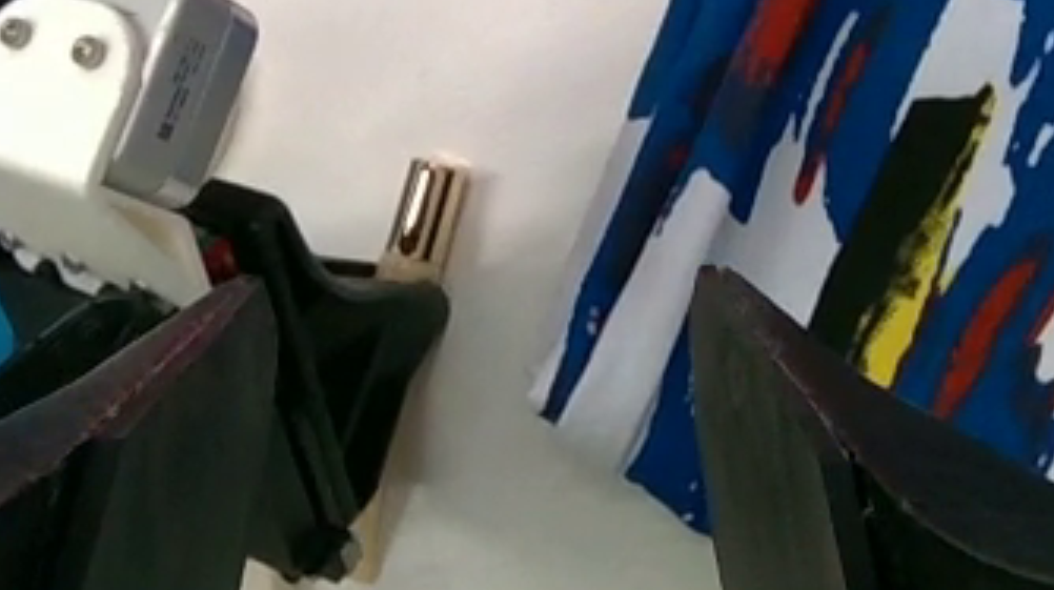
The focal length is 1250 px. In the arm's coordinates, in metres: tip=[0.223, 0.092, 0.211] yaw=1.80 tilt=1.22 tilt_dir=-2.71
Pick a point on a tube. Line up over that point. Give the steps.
Tube: at (424, 212)
Where the gripper would land: (839, 397)
Gap right in the image ≈ -0.130 m
Gap up in the image ≈ 0.064 m
Image right, in the arm's axes = (cos(yaw), sin(yaw)) = (cos(1.80), sin(1.80)) = (-0.227, 0.974)
Image up, in the arm's axes = (-sin(yaw), cos(yaw)) = (-0.974, -0.227)
Move = gap right · image right + gap up · image up = -0.130 · (-0.227, 0.974) + 0.064 · (-0.974, -0.227) = (-0.033, -0.141) m
Target = tip + move = (0.223, 0.092) + (-0.033, -0.141) = (0.190, -0.049) m
Distance to move = √((-0.033)² + (-0.141)²) = 0.145 m
Lined up before the move (within 0.02 m)? 0.145 ≥ 0.02, so no
